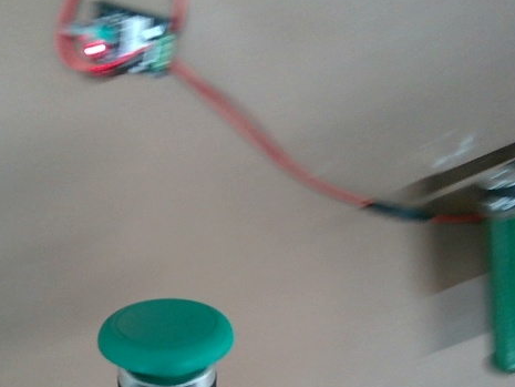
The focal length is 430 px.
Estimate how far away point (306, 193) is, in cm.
33.7
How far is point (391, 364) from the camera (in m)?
0.426
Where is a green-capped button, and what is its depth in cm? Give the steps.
Location: (158, 338)
Edges: (99, 338), (233, 338)
Span in pixels = 233 - 99 = 134 px
True span ≈ 3.9 cm
Distance = focal length · true span / span in pixels = 430 · 3.9 / 134 = 12.5 cm
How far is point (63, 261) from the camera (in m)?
0.328
